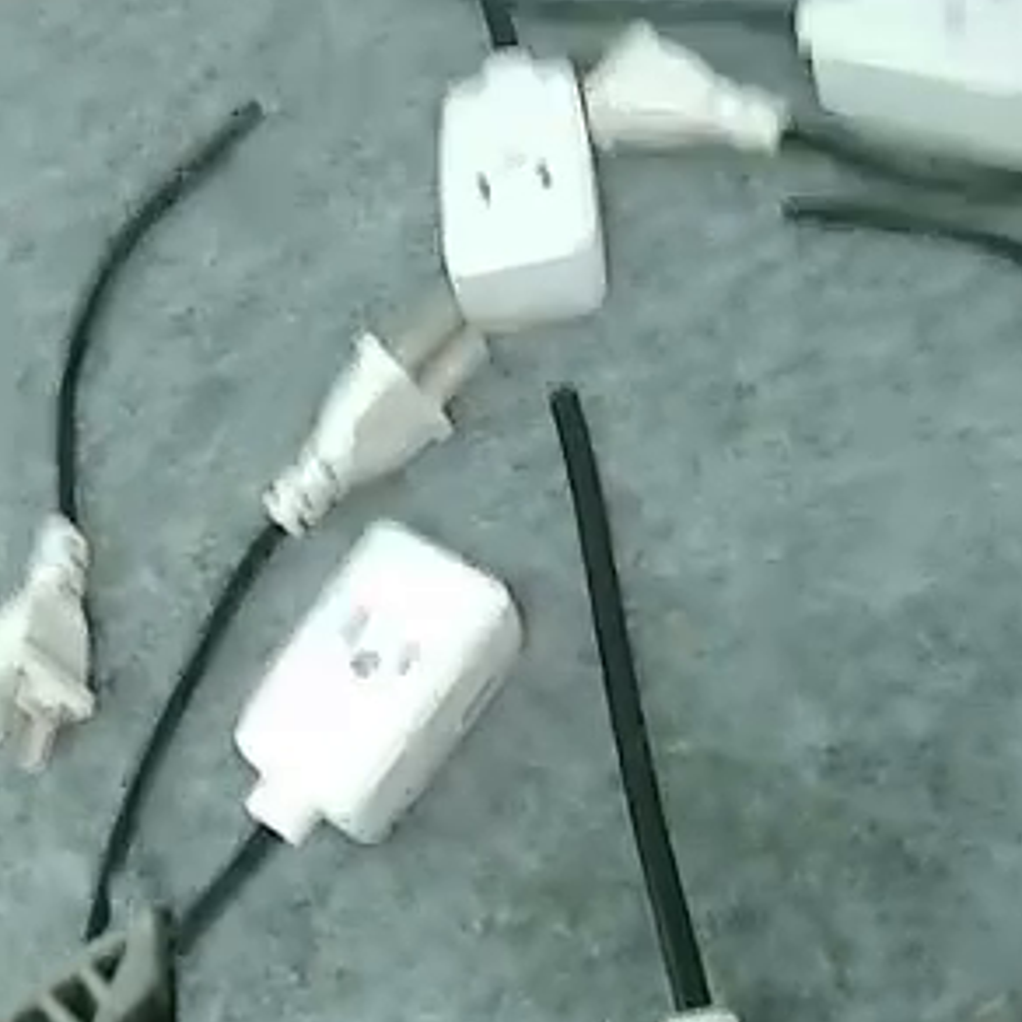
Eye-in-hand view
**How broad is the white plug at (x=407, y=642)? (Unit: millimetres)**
In reality, the white plug at (x=407, y=642) is 34 mm wide.

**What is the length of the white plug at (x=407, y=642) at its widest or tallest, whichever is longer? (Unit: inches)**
The longest measurement of the white plug at (x=407, y=642) is around 2.2 in.

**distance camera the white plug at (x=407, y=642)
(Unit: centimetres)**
Relative to the camera, the white plug at (x=407, y=642) sits at a depth of 27.2 cm.

